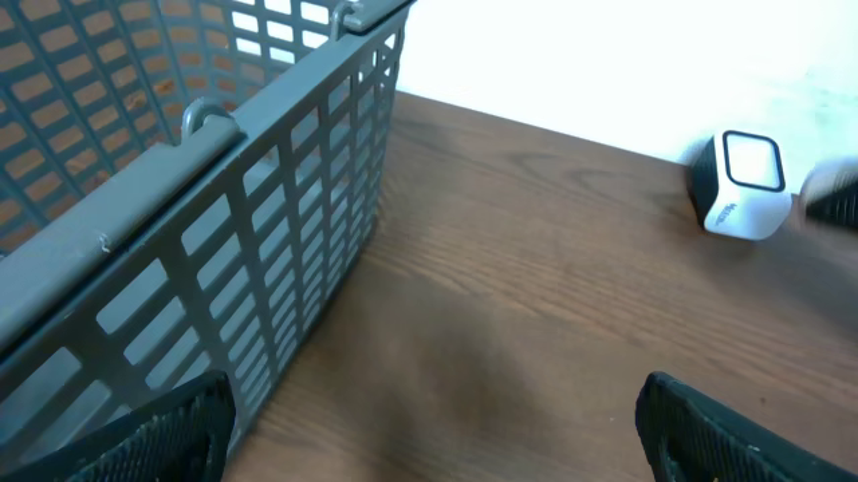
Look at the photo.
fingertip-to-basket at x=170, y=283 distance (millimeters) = 109
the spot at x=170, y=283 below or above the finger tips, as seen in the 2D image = above
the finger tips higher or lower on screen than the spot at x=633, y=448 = higher
